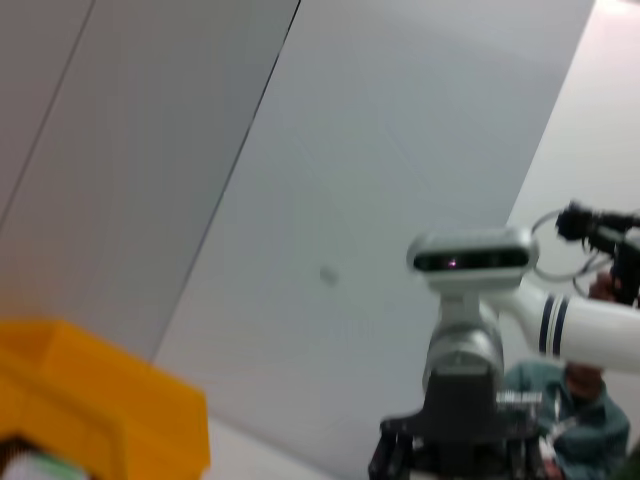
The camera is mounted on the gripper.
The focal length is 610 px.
**Check whether the surface at [116, 58] lies at a greater depth than the surface at [408, 178].**
no

**Tell me the distance between the surface at [194, 201] and the surface at [408, 178]. (Unit: cm) A rough figure will do.**
Approximately 29 cm.

**Quick check: how far is the surface at [203, 169] from the surface at [140, 305]? (Unit: cm) A rough figure will do.**
It comes to 20 cm.

**does the camera sit more than 100 cm from the surface at [194, 201]**
no

**please estimate depth for the surface at [176, 217]
(Unit: cm) A rough figure will do.**
80 cm or so.

**What's the distance from my viewpoint to the surface at [469, 228]? (Unit: cm) A rough figure will do.**
It's about 82 cm away.

**Give the depth of the surface at [203, 169] relative to the camera. (Unit: cm) A rough figure will do.**
Looks like 81 cm.

